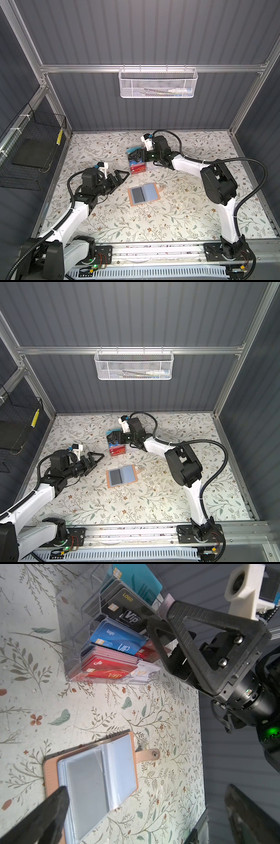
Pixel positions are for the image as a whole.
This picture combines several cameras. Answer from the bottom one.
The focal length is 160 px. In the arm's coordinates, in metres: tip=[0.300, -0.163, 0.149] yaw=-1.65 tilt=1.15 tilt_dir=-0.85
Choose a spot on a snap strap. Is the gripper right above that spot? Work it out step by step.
Snap strap: pixel (148, 755)
Where the gripper would land: (34, 775)
Error right in the image ≈ 0.192 m
Error up in the image ≈ 0.010 m
Image right, in the arm's axes = (cos(yaw), sin(yaw)) = (cos(-1.65), sin(-1.65)) = (-0.079, -0.997)
Image up, in the arm's axes = (-sin(yaw), cos(yaw)) = (0.997, -0.079)
Move = error right × image right + error up × image up = 0.192 × (-0.079, -0.997) + 0.010 × (0.997, -0.079) = (-0.005, -0.192) m
Target = tip + move = (0.300, -0.163) + (-0.005, -0.192) = (0.295, -0.355) m
Distance to move = √((-0.005)² + (-0.192)²) = 0.192 m
Lined up (within 0.02 m)? 0.192 ≥ 0.02, so no
